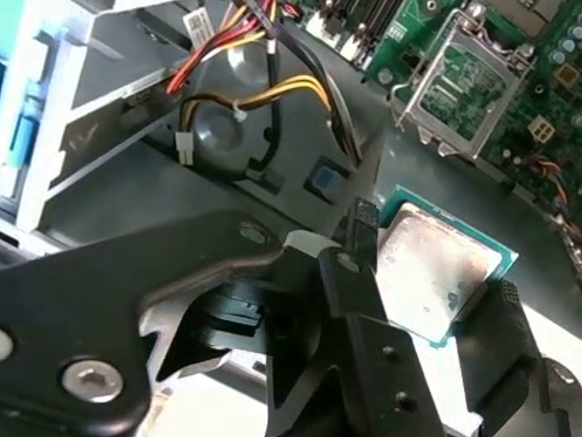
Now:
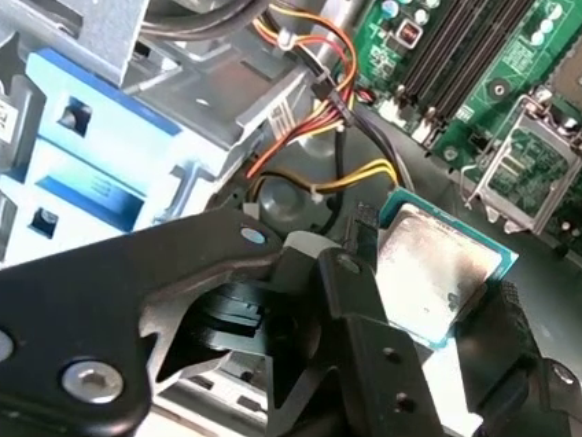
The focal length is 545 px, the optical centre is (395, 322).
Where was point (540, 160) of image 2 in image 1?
[478, 82]
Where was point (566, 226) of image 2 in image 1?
[507, 153]
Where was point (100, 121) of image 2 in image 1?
out of view
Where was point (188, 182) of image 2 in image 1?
[56, 49]
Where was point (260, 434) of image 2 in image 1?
hidden
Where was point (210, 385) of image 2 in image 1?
hidden
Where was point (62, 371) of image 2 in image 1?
on the gripper
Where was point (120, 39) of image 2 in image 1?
out of view
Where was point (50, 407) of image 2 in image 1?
on the gripper
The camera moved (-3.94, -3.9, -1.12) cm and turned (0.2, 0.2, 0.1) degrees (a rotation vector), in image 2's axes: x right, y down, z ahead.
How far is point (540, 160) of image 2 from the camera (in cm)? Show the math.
Same point in image 1: (478, 82)
Lens distortion: small
With the camera's turn undone = (478, 82) rotated by (-0.2, -0.2, -0.1) degrees = (476, 84)
Disparity in y = 84 - 160 = -76 px
Pixels from centre = 84 - 322 = -238 px
Depth = (focal length * move down - pixels from centre * move ahead) / disparity = (545 * (-3.9) - (-238) * (-1.12)) / (-76) = (-2125.5 - 266.56) / (-76) = -2392.06 / (-76) = 31.5 cm
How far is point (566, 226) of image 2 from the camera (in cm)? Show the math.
Same point in image 1: (507, 153)
Lens distortion: small
With the camera's turn undone = (507, 153) rotated by (-0.2, -0.2, -0.1) degrees = (505, 155)
Disparity in y = 155 - 226 = -71 px
Pixels from centre = 155 - 322 = -167 px
Depth = (focal length * move down - pixels from centre * move ahead) / disparity = (545 * (-3.9) - (-167) * (-1.12)) / (-71) = (-2125.5 - 187.04) / (-71) = -2312.54 / (-71) = 32.6 cm
